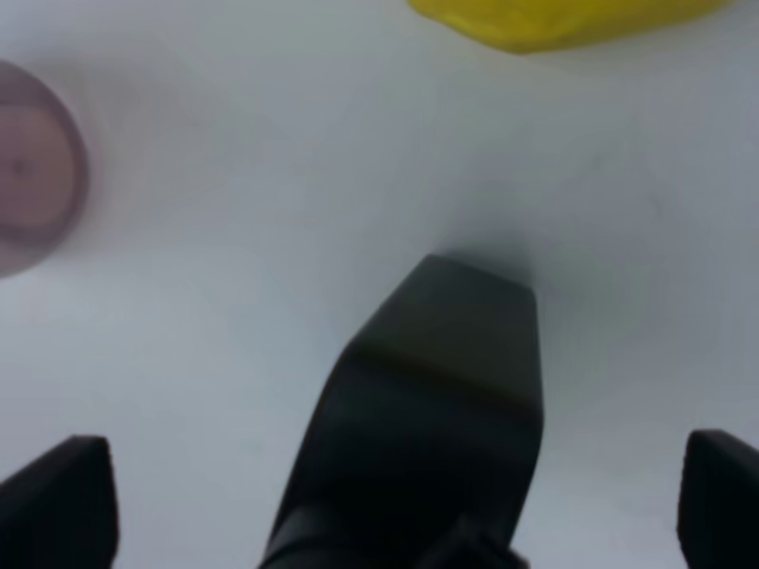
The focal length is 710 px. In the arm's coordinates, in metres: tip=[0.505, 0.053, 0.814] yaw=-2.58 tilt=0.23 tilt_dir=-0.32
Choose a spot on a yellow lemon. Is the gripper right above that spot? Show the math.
Yellow lemon: at (557, 18)
Going straight down, the gripper lands at: (405, 473)
Gap right in the image ≈ 0.025 m
Gap up in the image ≈ 0.077 m
Image right, in the arm's axes = (cos(yaw), sin(yaw)) = (cos(-2.58), sin(-2.58)) = (-0.846, -0.533)
Image up, in the arm's axes = (-sin(yaw), cos(yaw)) = (0.533, -0.846)
Move = gap right × image right + gap up × image up = 0.025 × (-0.846, -0.533) + 0.077 × (0.533, -0.846) = (0.020, -0.078) m
New position = tip + move = (0.505, 0.053) + (0.020, -0.078) = (0.525, -0.025) m
Length of the move = √(0.020² + (-0.078)²) = 0.081 m
Lined up (within 0.02 m)? 0.081 ≥ 0.02, so no
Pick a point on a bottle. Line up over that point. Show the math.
Bottle: at (427, 403)
Going straight down, the gripper lands at: (405, 473)
Gap right in the image ≈ 0.005 m
Gap up in the image ≈ 0.015 m
Image right, in the arm's axes = (cos(yaw), sin(yaw)) = (cos(-2.58), sin(-2.58)) = (-0.846, -0.533)
Image up, in the arm's axes = (-sin(yaw), cos(yaw)) = (0.533, -0.846)
Move = gap right × image right + gap up × image up = 0.005 × (-0.846, -0.533) + 0.015 × (0.533, -0.846) = (0.004, -0.015) m
New position = tip + move = (0.505, 0.053) + (0.004, -0.015) = (0.509, 0.038) m
Length of the move = √(0.004² + (-0.015)²) = 0.016 m
Lined up before moving (within 0.02 m)? 0.016 < 0.02, so yes
